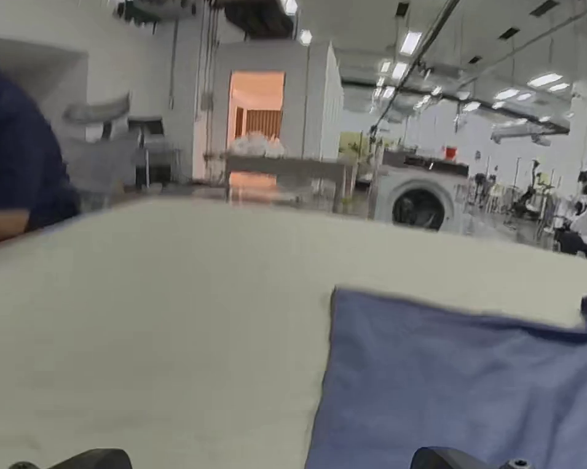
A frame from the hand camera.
Guess how far the spot at pixel (427,304) is from the lens.
1) 0.238m 2) 0.504m 3) 1.068m

2)

Guess how far the spot at pixel (149,69) is from the lens.
1) 12.000m 2) 2.881m 3) 5.880m

3)

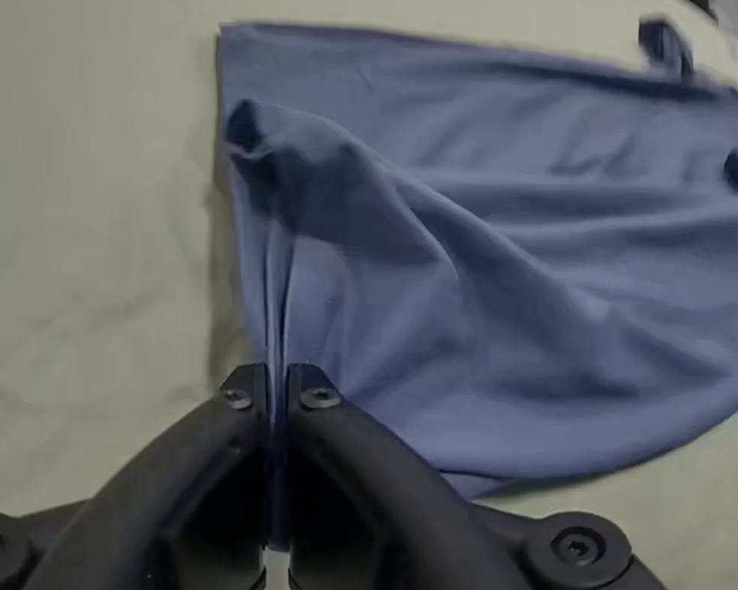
Guess how far the spot at pixel (418,345) is from the lens.
1) 0.170m 2) 0.321m

1)

Guess how far the spot at pixel (417,438) is from the lens.
1) 0.153m 2) 0.220m 3) 0.449m 4) 0.314m

1)

